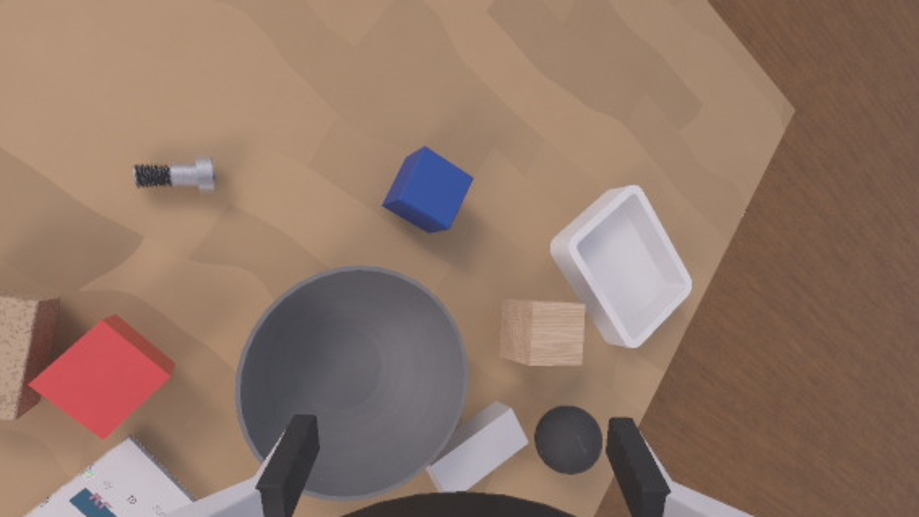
fingertips nearer the spot at x=377, y=88 or the bowl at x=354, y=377 ... bowl
the cube near x=427, y=191 relative to gripper (cm; use signs: + is right and up and forward) ... -3, +3, +25
jaw alignment to the block near x=478, y=449 (cm; count right and up as positive) ... +1, -17
wrist frame vert delta from the tool axis to the bolt (cm; positive means up) ... +5
fingertip-to-block near x=543, y=332 lateral offset (cm; count right as positive) ... +6
the cube near x=104, y=376 separation from fingertips (cm) ... 25
tool tip to the bolt along axis (cm) ... 21
in-plane offset from the gripper axis to the ball (cm; use signs: + is right and up) ... +9, -16
